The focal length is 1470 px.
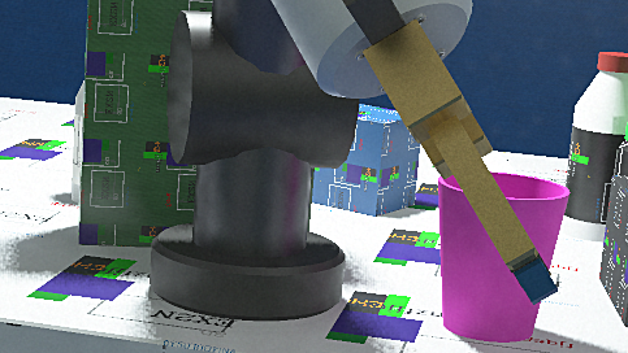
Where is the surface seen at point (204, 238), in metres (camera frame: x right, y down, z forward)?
(-0.070, 0.040, 0.948)

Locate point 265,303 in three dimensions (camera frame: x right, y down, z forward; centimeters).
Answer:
(-3.0, 7.9, 91.7)

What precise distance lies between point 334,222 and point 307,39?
65.6cm

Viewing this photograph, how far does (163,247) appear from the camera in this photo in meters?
0.947

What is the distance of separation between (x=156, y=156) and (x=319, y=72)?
0.524m

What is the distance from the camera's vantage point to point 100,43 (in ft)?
3.405

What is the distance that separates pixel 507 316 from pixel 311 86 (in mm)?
187

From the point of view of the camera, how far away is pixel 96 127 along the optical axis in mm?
1050

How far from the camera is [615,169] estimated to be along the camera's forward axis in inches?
47.03

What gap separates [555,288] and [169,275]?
0.458 meters

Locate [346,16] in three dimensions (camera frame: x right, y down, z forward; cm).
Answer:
(1.2, -5.8, 53.4)

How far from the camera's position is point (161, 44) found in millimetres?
1045

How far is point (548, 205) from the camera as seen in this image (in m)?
0.898

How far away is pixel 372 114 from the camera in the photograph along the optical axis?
1248 mm

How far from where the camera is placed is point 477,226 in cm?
90.0

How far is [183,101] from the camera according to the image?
3.018 feet
